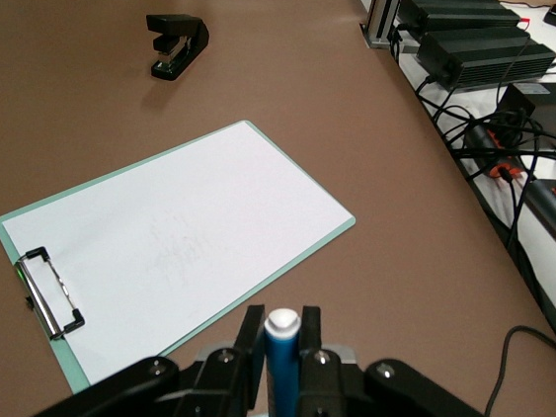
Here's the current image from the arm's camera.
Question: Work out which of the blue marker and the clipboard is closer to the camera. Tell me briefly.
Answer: Going with the blue marker.

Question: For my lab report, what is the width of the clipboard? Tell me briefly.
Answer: Around 30.0 centimeters across.

